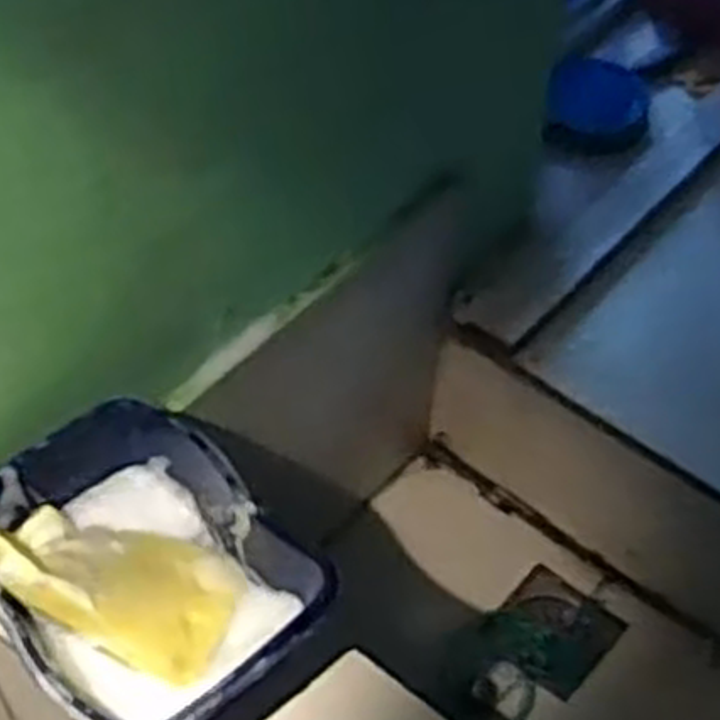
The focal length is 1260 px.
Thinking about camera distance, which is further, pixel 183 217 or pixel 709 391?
pixel 709 391

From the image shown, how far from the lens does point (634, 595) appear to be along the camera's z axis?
118.9 centimetres

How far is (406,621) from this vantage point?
1.176 metres

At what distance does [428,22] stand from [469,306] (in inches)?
10.49

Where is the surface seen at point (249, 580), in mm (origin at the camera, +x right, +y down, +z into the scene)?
(-66, 132, 746)

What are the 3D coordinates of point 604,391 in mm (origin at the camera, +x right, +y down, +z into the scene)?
(216, 29, 1118)

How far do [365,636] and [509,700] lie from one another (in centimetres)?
14.7

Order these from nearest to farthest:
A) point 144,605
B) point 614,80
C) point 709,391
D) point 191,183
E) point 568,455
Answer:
point 144,605, point 191,183, point 709,391, point 568,455, point 614,80

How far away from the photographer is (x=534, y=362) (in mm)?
1165

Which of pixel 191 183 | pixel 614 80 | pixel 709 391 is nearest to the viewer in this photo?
pixel 191 183

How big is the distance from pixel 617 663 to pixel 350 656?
526 millimetres

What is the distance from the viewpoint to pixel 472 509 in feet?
4.112

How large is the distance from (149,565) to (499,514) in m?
0.573

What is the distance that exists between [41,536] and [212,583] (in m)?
0.106

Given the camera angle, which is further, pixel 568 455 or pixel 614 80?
pixel 614 80

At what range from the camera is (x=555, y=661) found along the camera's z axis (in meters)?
1.189

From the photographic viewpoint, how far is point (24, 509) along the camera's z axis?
0.753 metres

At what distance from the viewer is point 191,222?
820 millimetres

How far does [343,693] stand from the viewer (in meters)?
0.731

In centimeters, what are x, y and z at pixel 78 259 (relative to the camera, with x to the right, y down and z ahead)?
(-16.2, -5.6, 74.8)

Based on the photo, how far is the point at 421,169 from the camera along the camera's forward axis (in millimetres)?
1062

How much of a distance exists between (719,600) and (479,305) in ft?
1.141

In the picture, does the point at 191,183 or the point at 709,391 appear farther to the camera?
the point at 709,391
